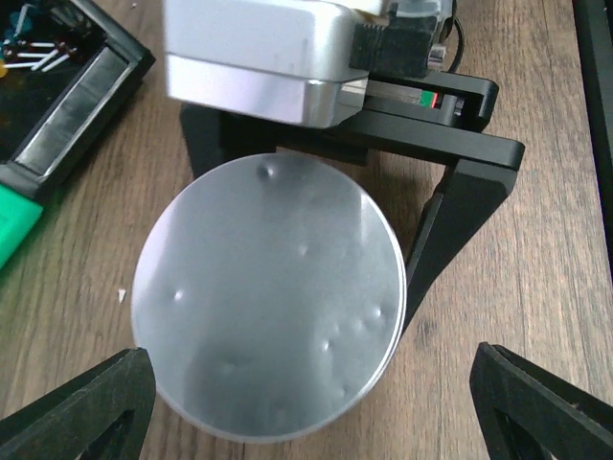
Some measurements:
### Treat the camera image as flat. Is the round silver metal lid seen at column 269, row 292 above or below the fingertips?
above

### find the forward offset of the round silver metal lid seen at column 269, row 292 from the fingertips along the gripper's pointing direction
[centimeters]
2.4 centimeters

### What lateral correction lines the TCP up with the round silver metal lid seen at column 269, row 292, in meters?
left by 0.013 meters

